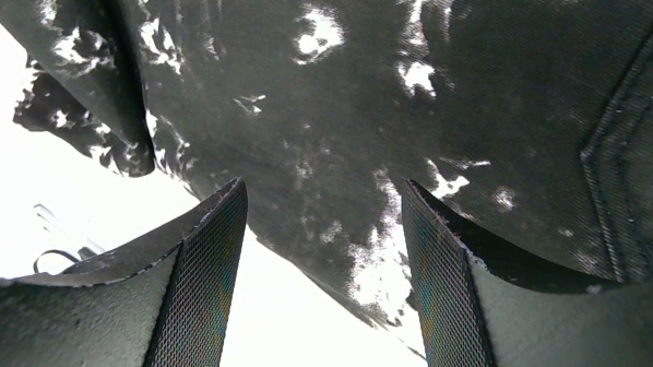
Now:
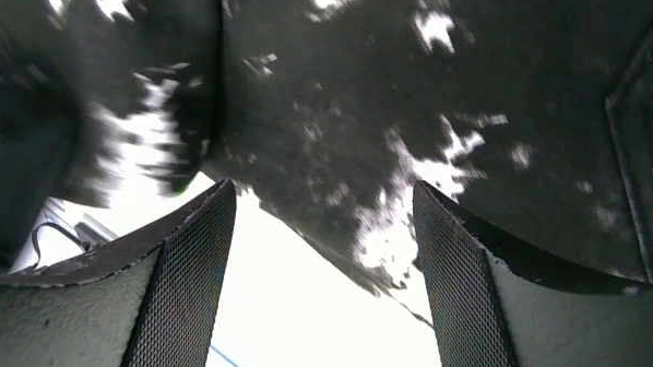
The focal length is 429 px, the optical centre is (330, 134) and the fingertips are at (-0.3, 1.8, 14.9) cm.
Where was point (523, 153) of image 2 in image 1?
[507, 196]
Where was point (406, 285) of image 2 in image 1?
[401, 322]
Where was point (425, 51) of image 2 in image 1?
[408, 97]
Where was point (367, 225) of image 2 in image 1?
[361, 263]
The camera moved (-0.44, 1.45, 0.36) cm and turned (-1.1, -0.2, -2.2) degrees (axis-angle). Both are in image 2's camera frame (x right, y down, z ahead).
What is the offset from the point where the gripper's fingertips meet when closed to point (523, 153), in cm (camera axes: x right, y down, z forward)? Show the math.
In image 1: (507, 196)
Lens distortion: small
Corrected for the turn = (507, 196) rotated by (1.1, 0.2, 2.2) degrees = (506, 194)
Shift in y = 194 - 153 = 41 px
Pixels from centre = 194 - 134 = 60 px
Depth = (focal length · move down - pixels from centre · move ahead) / shift = (429 · 1.45 - 60 · 0.36) / 41 = (622.05 - 21.6) / 41 = 600.45 / 41 = 14.6 cm
Right of the camera = (x - centre x) · depth / focal length = (523 - 330) · 14.6 / 429 = 6.6 cm
Down from the camera = (y - centre y) · depth / focal length = (153 - 134) · 14.6 / 429 = 0.6 cm
Offset = (right, down, depth) - fingertips = (6.6, 0.6, 14.6) - (-0.3, 1.8, 14.9) = (6.9, -1.2, -0.3) cm
Would the fingertips close on that exact spot? no
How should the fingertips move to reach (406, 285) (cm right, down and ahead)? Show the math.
In image 1: (401, 322)
Lens distortion: small
Corrected for the turn = (401, 322) rotated by (1.1, 0.2, 2.2) degrees = (395, 315)
Shift in y = 315 - 285 = 30 px
Pixels from centre = 315 - 134 = 181 px
Depth = (focal length · move down - pixels from centre · move ahead) / shift = (429 · 1.45 - 181 · 0.36) / 30 = (622.05 - 65.16) / 30 = 556.89 / 30 = 18.6 cm
Right of the camera = (x - centre x) · depth / focal length = (406 - 330) · 18.6 / 429 = 3.3 cm
Down from the camera = (y - centre y) · depth / focal length = (285 - 134) · 18.6 / 429 = 6.5 cm
Offset = (right, down, depth) - fingertips = (3.3, 6.5, 18.6) - (-0.3, 1.8, 14.9) = (3.6, 4.7, 3.7) cm
Would the fingertips close on that exact spot? no
